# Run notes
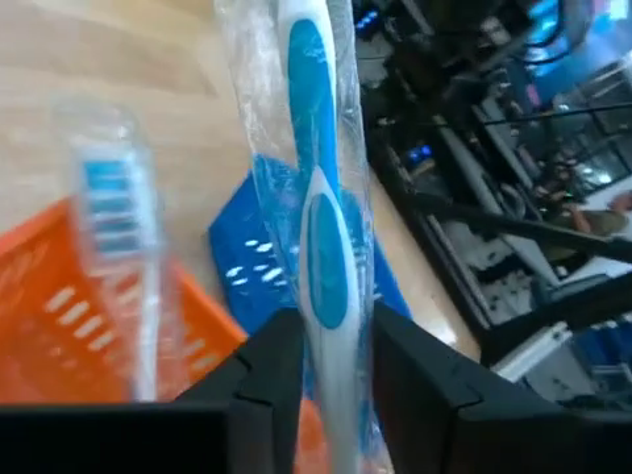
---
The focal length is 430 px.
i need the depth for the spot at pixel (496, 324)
602mm
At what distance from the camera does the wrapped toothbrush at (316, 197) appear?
92mm
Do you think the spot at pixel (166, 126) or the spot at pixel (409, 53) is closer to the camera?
the spot at pixel (166, 126)
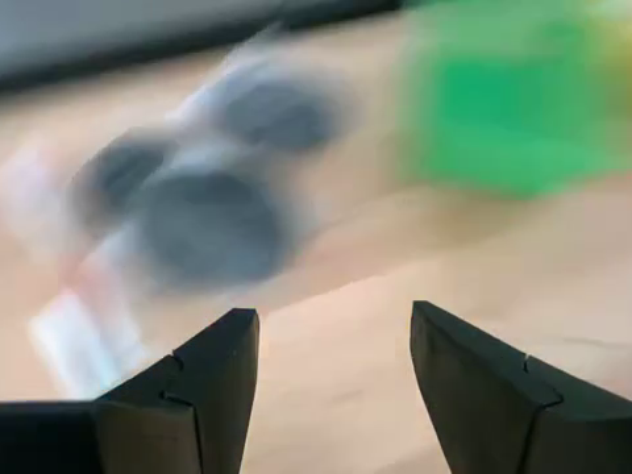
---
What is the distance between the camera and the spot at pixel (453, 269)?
273mm
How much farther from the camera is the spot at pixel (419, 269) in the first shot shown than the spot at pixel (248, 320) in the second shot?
467mm
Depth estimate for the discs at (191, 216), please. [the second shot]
277mm
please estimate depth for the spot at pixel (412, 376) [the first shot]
73mm
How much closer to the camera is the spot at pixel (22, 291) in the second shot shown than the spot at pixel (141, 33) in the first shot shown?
55mm
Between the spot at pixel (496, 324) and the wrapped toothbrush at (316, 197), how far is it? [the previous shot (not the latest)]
583mm
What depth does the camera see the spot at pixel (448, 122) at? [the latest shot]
330mm
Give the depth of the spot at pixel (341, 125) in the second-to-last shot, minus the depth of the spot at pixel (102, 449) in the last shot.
61mm
